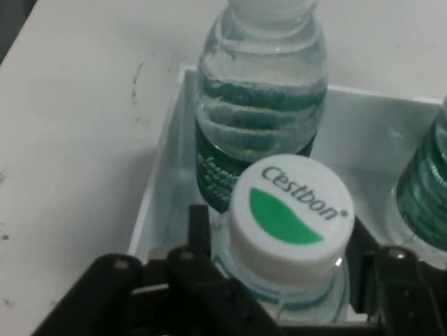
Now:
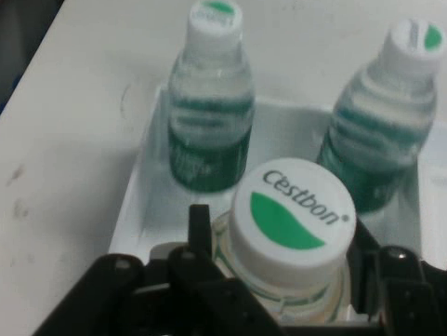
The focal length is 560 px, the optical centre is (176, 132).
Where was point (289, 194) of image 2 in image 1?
moved
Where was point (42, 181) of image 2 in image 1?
[28, 190]
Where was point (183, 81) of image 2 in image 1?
[221, 59]
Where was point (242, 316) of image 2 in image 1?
on the gripper
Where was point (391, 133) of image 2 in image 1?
out of view
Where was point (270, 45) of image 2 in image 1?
[327, 7]
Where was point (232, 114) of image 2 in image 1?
[294, 111]
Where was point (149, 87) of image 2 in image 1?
[169, 65]
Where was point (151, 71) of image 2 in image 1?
[172, 43]
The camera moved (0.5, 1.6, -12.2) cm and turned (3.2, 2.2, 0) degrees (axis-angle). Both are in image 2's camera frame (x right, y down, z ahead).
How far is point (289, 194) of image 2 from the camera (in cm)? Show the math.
Same point in image 1: it moved, so can't triangulate
Depth ≈ 15.8 cm
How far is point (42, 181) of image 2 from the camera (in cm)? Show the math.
Same point in image 1: (28, 190)
Lens distortion: small
With the camera's turn undone = (28, 190) rotated by (-3.2, -2.2, 0) degrees = (4, 223)
Parallax in y = 223 - 181 = 42 px
Pixels from centre = 223 - 132 = 91 px
Depth = (focal length × move down - pixels from centre × move ahead) / parallax = (560 × 1.6 - 91 × (-12.2)) / 42 = (896 - (-1110.2)) / 42 = 2006.2 / 42 = 47.8 cm
